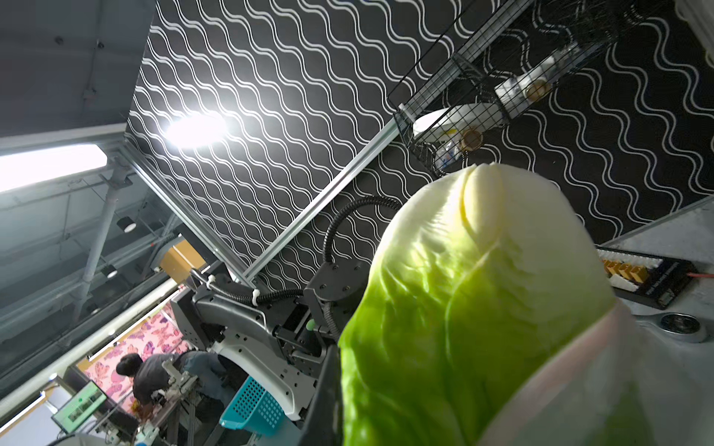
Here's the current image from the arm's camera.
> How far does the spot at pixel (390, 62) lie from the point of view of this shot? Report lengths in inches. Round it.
Somewhere near 18 inches.
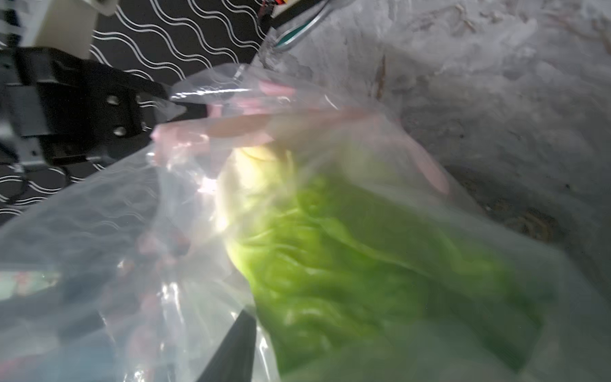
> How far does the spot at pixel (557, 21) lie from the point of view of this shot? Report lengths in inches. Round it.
Somewhere near 6 inches.
